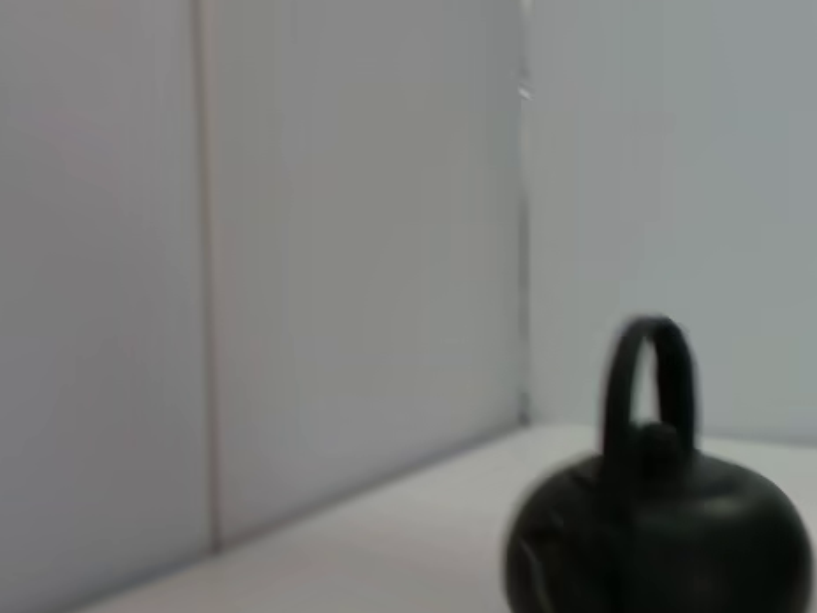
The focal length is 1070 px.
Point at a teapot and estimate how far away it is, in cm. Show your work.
Location: (657, 555)
Opposite edges: (563, 466), (806, 609)
Size in pixels = √((806 − 563)² + (609 − 466)²) = 282 px
True size ≈ 11.3 cm
Distance from the camera = focal length × true size / size in pixels = 1070 × 11.3 / 282 = 42.9 cm
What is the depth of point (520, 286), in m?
0.96
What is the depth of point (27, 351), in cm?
53.8
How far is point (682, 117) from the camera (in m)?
0.87
